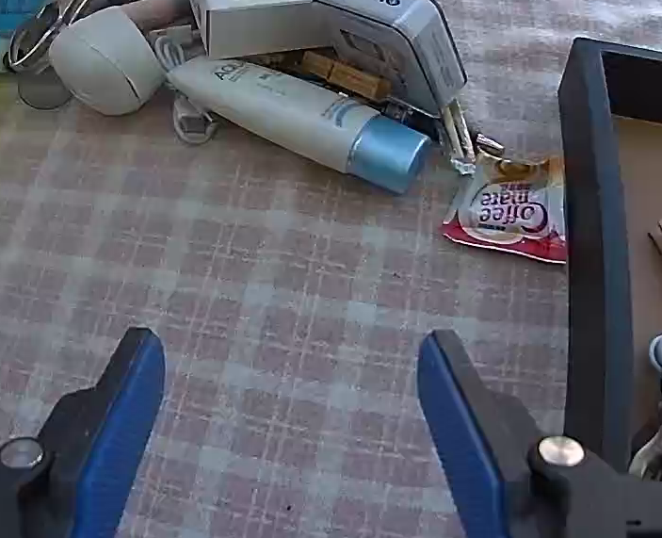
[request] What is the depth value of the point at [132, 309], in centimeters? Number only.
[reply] 26.8
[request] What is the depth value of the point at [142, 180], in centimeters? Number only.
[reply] 29.7
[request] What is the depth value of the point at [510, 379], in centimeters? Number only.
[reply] 24.7
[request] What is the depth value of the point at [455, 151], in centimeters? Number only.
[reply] 27.9
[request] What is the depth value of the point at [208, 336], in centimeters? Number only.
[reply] 26.1
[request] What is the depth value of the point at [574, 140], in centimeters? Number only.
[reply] 26.9
